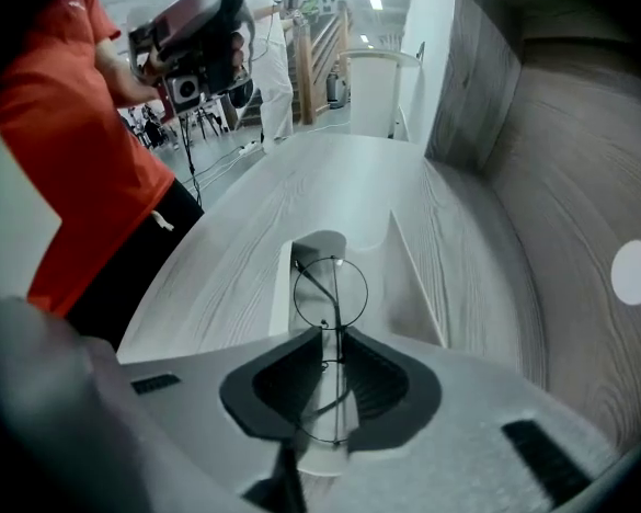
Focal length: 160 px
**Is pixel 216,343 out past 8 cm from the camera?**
yes

